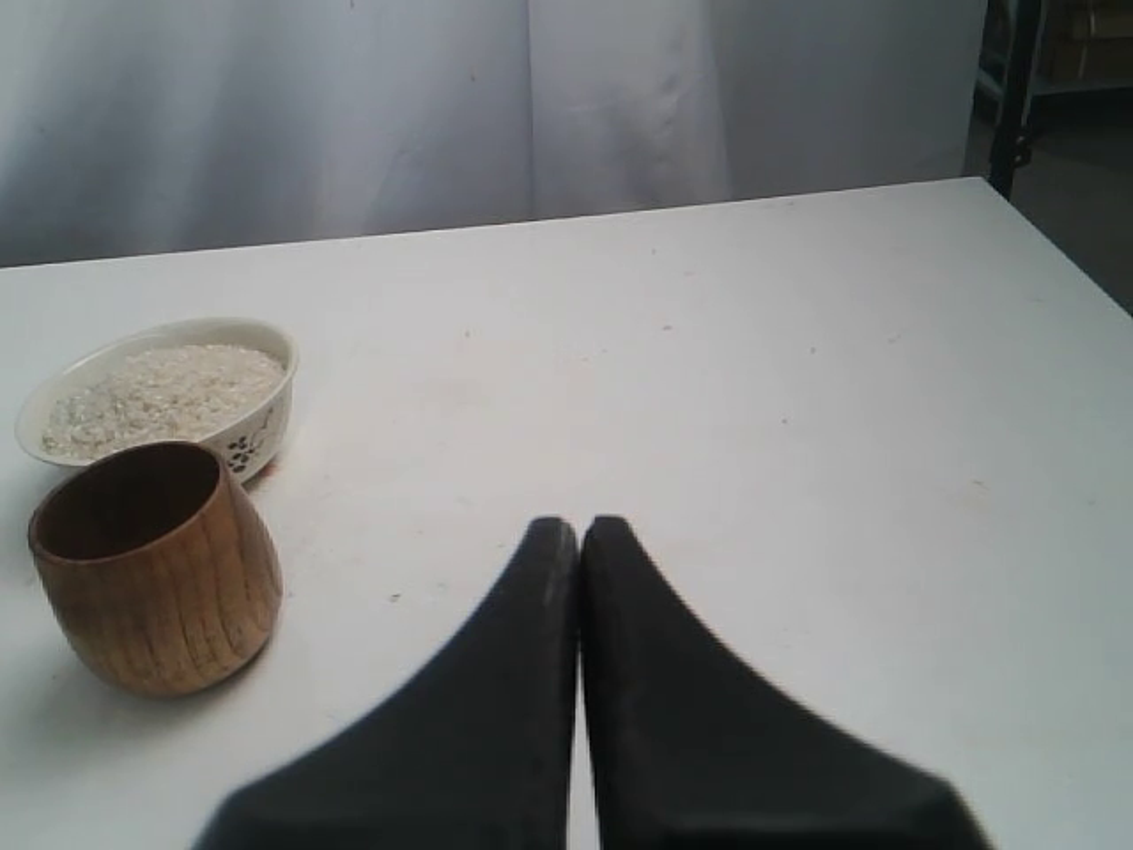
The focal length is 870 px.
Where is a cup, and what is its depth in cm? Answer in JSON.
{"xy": [156, 567], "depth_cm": 29.1}
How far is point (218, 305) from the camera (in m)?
0.61
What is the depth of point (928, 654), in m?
0.32
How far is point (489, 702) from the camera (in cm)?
7.5
